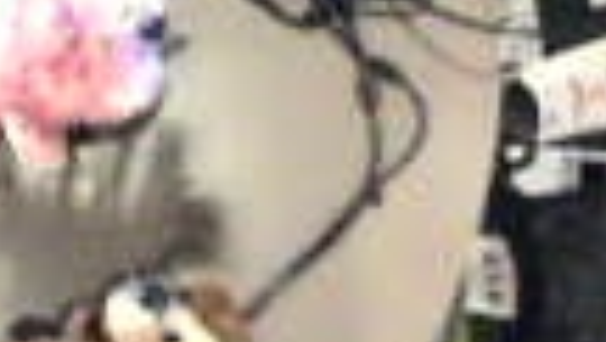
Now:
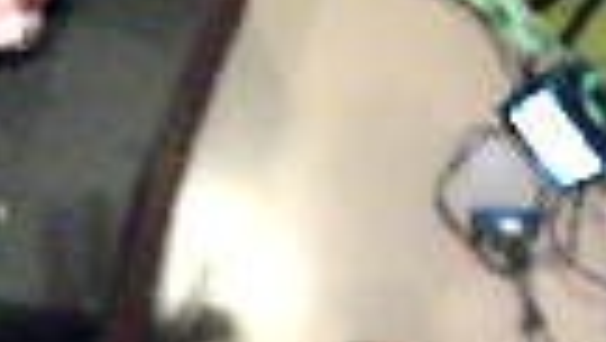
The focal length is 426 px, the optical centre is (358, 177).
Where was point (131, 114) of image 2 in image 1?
out of view
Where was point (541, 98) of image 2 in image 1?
out of view
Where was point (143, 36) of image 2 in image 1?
out of view
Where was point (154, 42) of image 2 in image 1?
out of view
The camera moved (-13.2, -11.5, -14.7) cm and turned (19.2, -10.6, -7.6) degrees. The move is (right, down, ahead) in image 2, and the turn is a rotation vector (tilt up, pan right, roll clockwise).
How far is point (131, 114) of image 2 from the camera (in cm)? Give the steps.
In image 1: out of view, so can't triangulate
Estimated depth ≈ 31.8 cm
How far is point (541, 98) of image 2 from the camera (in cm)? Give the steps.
In image 1: out of view, so can't triangulate
Estimated depth ≈ 42.9 cm
